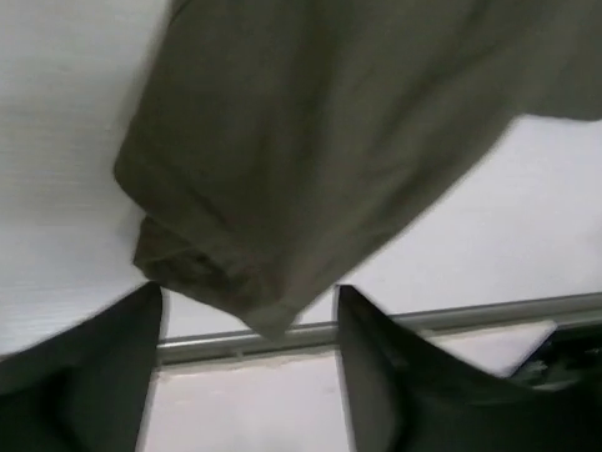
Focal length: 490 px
Looking at this photo, what's the depth of the point at (34, 79)?
1: 6.2 inches
2: 2.4 inches
3: 1.5 inches
4: 3.9 inches
1
Could you work out the distance between the point at (367, 145) and the point at (6, 322)?
1: 7.3 inches
2: 15.3 inches
1
If I'm looking through this camera, how far away is the point at (6, 322)?
1: 3.4 inches
2: 8.7 inches
3: 5.4 inches
4: 2.1 inches
2
Straight-line distance, the point at (34, 79) to the point at (406, 125)?
1: 5.4 inches
2: 1.2 inches
3: 2.5 inches
1
Tell me the distance between the point at (277, 315) and the point at (115, 317).
1: 9.3 inches
2: 5.1 inches
2
Which has the lower depth value, the point at (367, 145) or the point at (277, 315)?
1: the point at (277, 315)
2: the point at (367, 145)
2
Is the point at (406, 125) less than 4 inches out from the lens?
1: Yes
2: No
2
